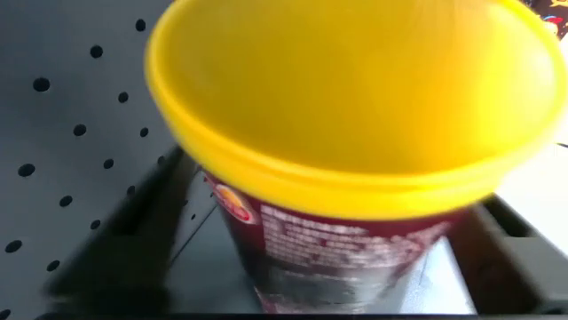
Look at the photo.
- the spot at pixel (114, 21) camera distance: 12 cm
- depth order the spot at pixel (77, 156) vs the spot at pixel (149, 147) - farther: the spot at pixel (149, 147)
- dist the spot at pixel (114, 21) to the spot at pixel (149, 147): 7 cm
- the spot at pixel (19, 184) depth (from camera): 12 cm
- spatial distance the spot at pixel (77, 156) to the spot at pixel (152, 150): 4 cm
